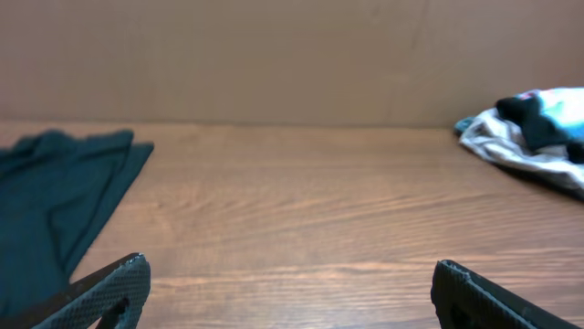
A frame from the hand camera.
**Question:** Figure out whether the spot at <385, 201> or the spot at <193, 218> is nearer the camera.
(A) the spot at <385, 201>
(B) the spot at <193, 218>
**Answer:** (B)

**Question:** I'm trying to tell which is farther from the camera, the spot at <524, 123> or the spot at <316, 192>.
(A) the spot at <524, 123>
(B) the spot at <316, 192>
**Answer:** (A)

**Question:** how far the spot at <193, 218> from the spot at <203, 173>
(A) 10.5 centimetres
(B) 21.1 centimetres
**Answer:** (A)

**Question:** What is the Euclidean distance between the spot at <131, 161> and the spot at <316, 192>?
(A) 16.8 centimetres
(B) 29.5 centimetres
**Answer:** (B)

**Question:** Tell me how far it is between the spot at <462, 204> and the spot at <524, 123>.
(A) 10.9 centimetres
(B) 23.3 centimetres
(C) 105.9 centimetres
(D) 49.7 centimetres
**Answer:** (B)

**Question:** I want to know how far the spot at <462, 204> is from the camera.
(A) 46.4 centimetres
(B) 26.1 centimetres
(C) 82.5 centimetres
**Answer:** (A)

**Question:** Need depth of the spot at <131, 161> from the camera.
(A) 79.8 centimetres
(B) 46.8 centimetres
(C) 16.1 centimetres
(D) 27.5 centimetres
**Answer:** (B)

**Question:** How far does the spot at <203, 173> lie from the point of view of this shot?
(A) 101.6 centimetres
(B) 47.0 centimetres
**Answer:** (B)

